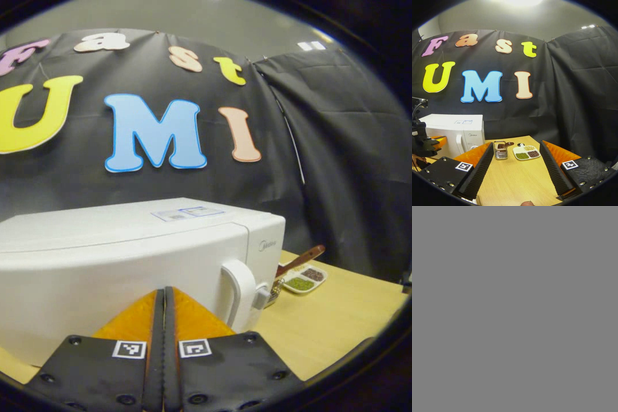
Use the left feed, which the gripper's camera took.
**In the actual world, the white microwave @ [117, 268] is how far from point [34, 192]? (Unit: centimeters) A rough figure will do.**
47

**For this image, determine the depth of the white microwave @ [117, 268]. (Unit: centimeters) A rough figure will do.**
12

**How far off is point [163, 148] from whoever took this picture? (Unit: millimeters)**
582

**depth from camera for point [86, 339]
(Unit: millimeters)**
52

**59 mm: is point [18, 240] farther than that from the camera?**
yep

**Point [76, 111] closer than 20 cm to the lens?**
nope

